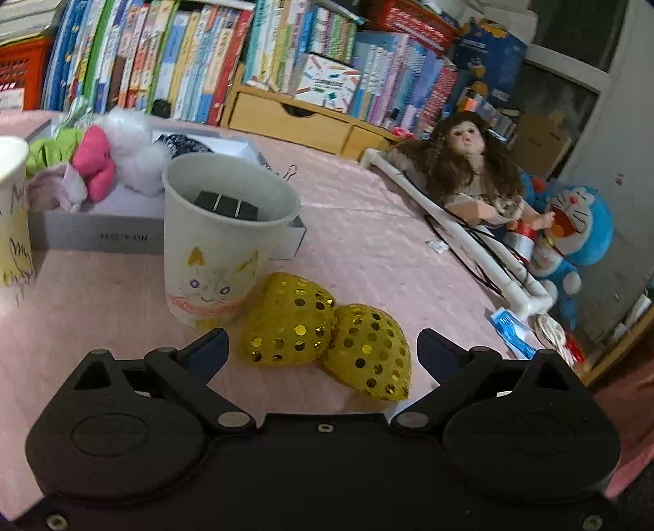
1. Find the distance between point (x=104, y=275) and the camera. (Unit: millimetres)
Maybe 171 millimetres.
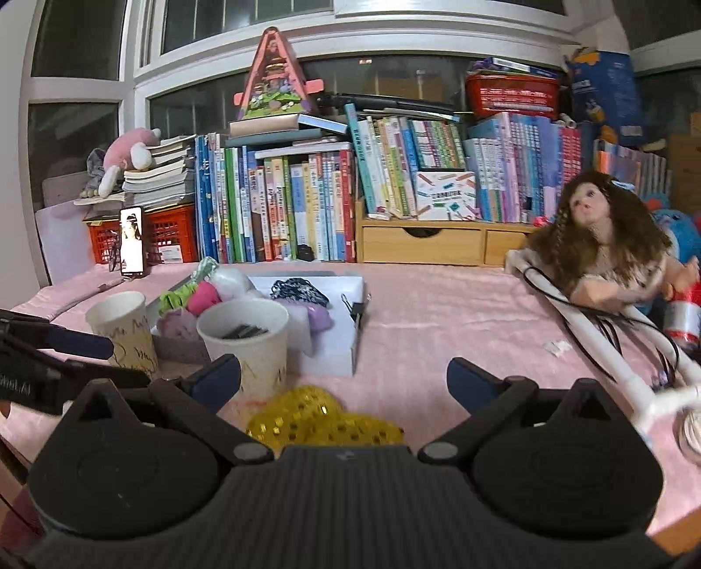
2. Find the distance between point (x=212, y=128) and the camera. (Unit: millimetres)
Maybe 909 millimetres.
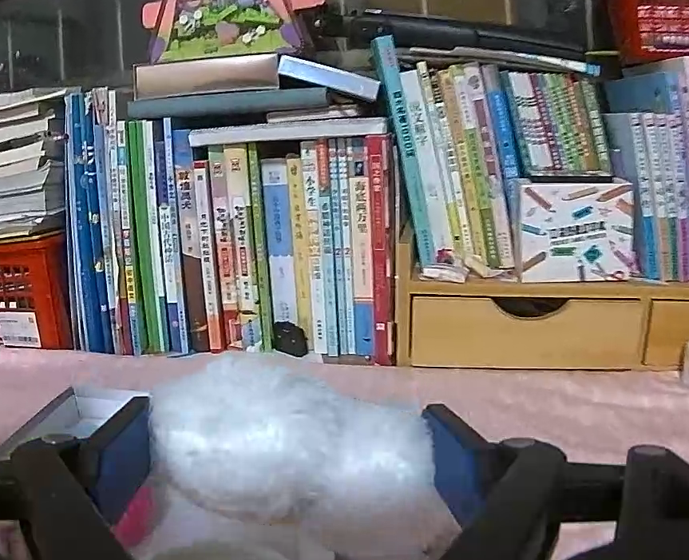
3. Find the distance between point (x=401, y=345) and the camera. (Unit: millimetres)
Maybe 596 millimetres.
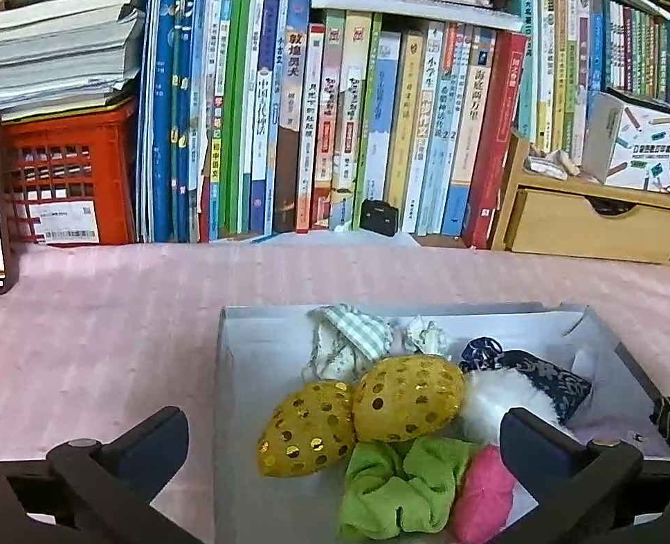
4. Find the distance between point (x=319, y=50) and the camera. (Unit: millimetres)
Maybe 442 millimetres.
